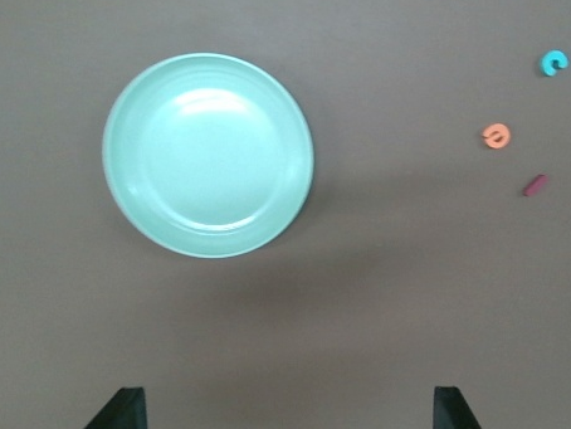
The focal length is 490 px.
The end effector reaches the green plate at pixel 209,152 with its fingertips after moving one hundred three millimetres to the left, ninety-four millimetres up and three hundred thirty-one millimetres forward.
